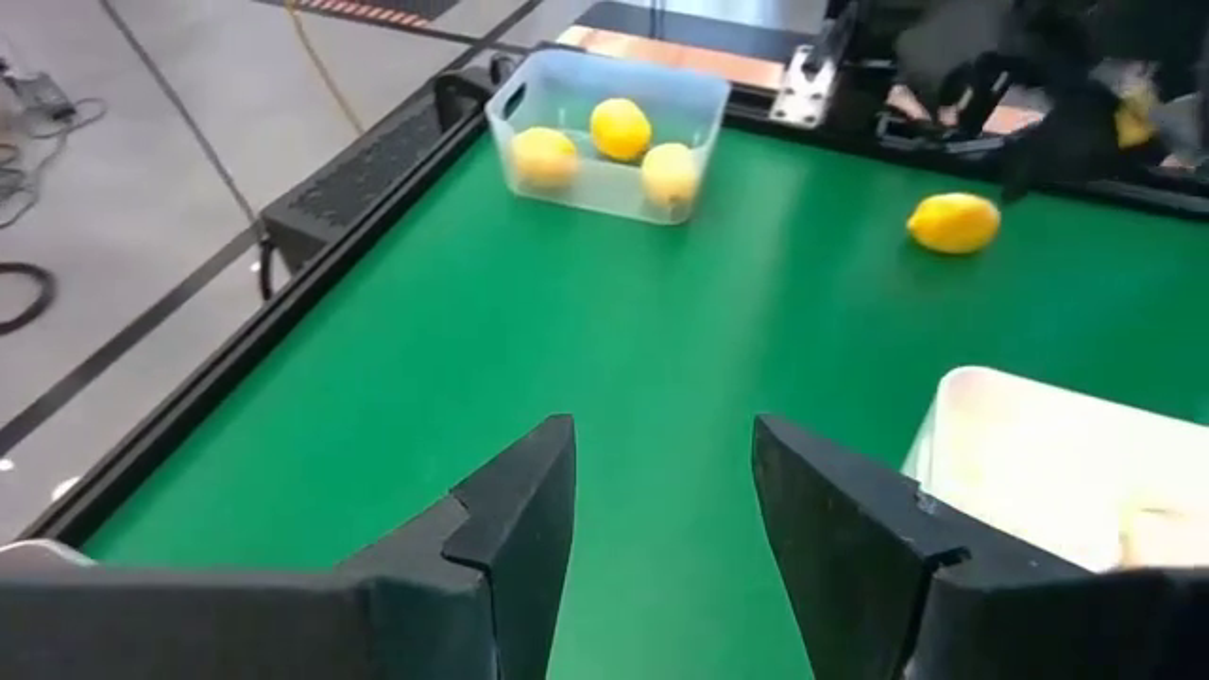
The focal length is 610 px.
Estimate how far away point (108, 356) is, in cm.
155.0
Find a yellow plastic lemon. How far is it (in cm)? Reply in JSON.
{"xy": [618, 123], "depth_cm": 57.6}
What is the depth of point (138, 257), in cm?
179.3
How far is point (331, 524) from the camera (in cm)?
36.4
